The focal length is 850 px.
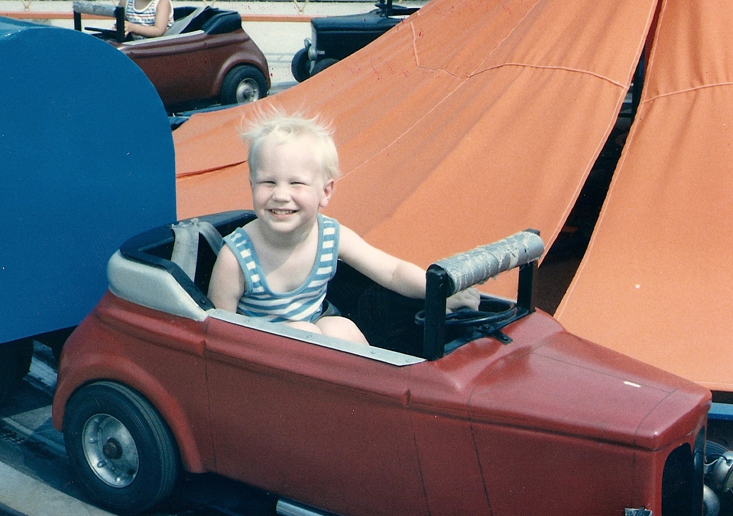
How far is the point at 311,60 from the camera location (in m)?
8.26

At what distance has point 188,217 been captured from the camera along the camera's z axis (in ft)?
13.9

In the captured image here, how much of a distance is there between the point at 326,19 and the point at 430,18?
3618mm

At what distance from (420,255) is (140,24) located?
4907 mm

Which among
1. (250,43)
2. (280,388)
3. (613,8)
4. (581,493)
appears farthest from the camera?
(250,43)

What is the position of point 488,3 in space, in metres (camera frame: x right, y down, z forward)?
(0.62, -1.30, 4.35)

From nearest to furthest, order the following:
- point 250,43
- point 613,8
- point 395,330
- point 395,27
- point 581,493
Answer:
point 581,493
point 395,330
point 613,8
point 395,27
point 250,43

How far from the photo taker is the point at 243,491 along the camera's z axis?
2.56 metres

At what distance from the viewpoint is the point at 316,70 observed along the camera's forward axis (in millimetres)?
7957

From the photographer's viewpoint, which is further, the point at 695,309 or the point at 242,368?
the point at 695,309

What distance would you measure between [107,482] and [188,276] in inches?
24.8

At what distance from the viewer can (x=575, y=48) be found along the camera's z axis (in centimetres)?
353

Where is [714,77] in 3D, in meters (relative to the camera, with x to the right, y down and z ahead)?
(1.30, -0.67, 3.19)

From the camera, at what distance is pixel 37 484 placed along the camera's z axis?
8.36 ft

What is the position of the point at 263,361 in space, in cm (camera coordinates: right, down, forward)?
(-25, 25, 209)

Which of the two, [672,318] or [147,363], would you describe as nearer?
[147,363]

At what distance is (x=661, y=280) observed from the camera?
2920 mm

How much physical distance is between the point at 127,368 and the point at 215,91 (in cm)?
561

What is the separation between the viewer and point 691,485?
193cm

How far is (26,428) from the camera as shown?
2.88 m

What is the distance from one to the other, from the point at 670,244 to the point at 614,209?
24cm

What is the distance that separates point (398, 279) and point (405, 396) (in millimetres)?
559
